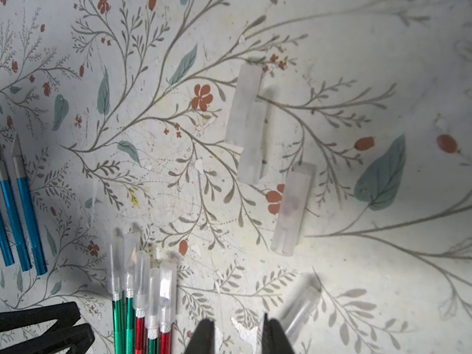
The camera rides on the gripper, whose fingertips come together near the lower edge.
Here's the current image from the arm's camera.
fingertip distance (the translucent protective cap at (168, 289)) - 4.2 inches
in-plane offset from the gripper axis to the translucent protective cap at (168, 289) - left by 2.0 inches; down by 2.3 inches
